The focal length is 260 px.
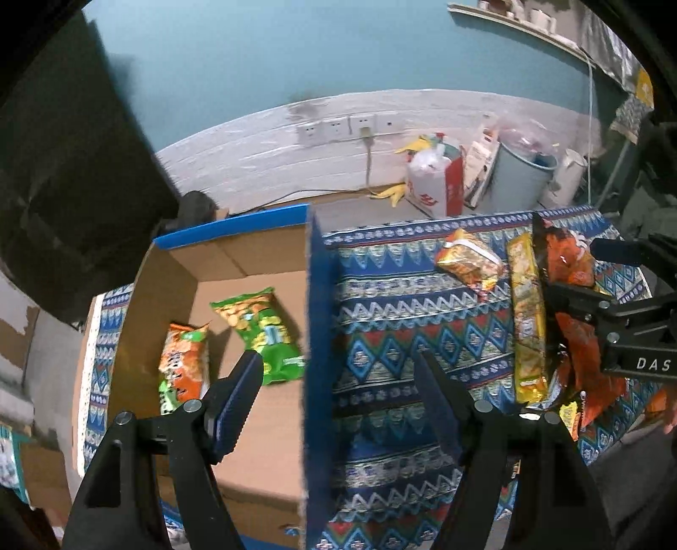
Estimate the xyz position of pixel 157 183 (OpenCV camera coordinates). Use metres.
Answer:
(-0.616, -0.349, 0.687)

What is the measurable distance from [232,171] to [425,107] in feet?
2.266

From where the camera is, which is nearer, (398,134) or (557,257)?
(557,257)

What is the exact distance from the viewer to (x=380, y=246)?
1.119 feet

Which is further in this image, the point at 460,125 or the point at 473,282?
the point at 460,125

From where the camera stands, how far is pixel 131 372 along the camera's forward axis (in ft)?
0.706

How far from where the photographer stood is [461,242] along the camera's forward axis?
0.295 meters

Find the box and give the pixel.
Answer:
[315,339]

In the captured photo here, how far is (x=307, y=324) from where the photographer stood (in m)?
0.177

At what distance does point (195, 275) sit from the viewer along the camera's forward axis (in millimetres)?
351

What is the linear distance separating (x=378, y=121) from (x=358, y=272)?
65.0cm

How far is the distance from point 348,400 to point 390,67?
2.713 ft

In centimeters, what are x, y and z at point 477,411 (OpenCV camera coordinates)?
(4.6, 4.1, 6.8)

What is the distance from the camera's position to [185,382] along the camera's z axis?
23.9cm

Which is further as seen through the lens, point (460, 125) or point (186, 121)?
point (460, 125)

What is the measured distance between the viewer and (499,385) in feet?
0.793

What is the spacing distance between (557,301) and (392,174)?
796 millimetres

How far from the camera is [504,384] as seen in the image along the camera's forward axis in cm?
24.1
